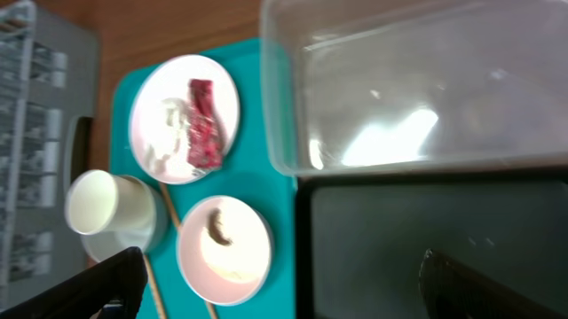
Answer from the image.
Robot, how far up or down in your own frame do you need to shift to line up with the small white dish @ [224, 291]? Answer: In the wrist view, the vertical jog that puts the tool tip in line with the small white dish @ [224, 291] is 204mm down.
